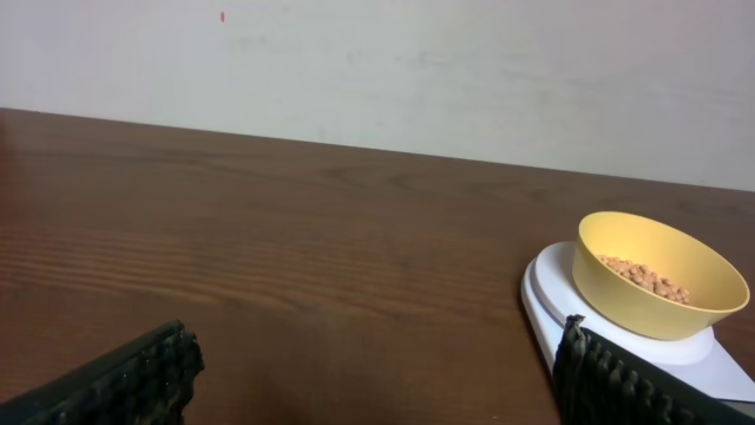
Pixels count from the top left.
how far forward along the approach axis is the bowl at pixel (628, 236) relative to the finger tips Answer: Still 22.8 centimeters.
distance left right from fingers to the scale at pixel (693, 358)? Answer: Roughly 23.3 centimeters right for the scale at pixel (693, 358).
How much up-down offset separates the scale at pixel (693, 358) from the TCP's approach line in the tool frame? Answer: Just 14.9 centimeters down.
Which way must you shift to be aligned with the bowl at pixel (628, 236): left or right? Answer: I'd say right.
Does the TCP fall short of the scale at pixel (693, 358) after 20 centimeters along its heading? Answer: No
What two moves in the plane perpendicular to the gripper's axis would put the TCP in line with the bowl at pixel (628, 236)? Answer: To line the gripper up with the bowl at pixel (628, 236) in its own frame, it should move 22.3 centimeters right and 9.7 centimeters down.
